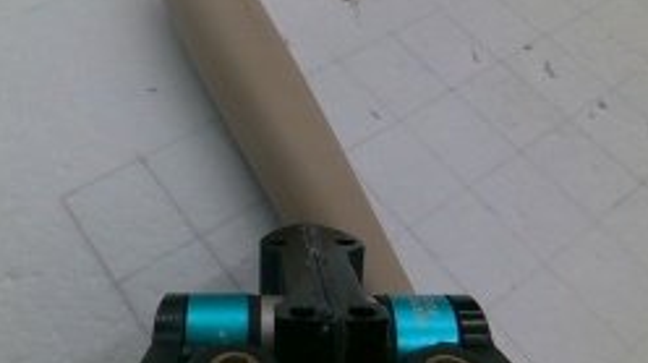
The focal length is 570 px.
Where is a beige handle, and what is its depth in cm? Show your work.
Pixel: (241, 58)
Edges: (235, 140), (313, 96)
Apparent size = sqrt((313 - 235)**2 + (140 - 96)**2) = 90 px
True size ~ 1.8 cm
Depth = focal length * true size / apparent size = 570 * 1.8 / 90 = 11.4 cm
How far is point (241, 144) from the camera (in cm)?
12.7
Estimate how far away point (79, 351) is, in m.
0.11
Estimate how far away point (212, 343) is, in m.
0.07
